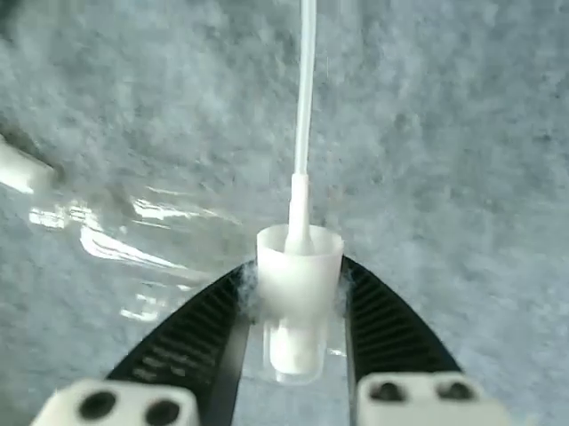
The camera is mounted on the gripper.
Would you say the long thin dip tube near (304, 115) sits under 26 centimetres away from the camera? yes
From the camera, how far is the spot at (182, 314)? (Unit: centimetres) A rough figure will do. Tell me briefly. The camera is separated from the spot at (182, 314) by 10 centimetres.
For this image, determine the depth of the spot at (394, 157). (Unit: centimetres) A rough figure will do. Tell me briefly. Seen from the camera, the spot at (394, 157) lies at a depth of 16 centimetres.
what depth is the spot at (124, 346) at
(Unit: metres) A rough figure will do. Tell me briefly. Relative to the camera, the spot at (124, 346) sits at a depth of 0.23 metres.
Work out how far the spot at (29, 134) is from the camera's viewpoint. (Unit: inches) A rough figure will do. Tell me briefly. The spot at (29, 134) is at a depth of 7 inches.
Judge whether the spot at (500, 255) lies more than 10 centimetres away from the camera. yes
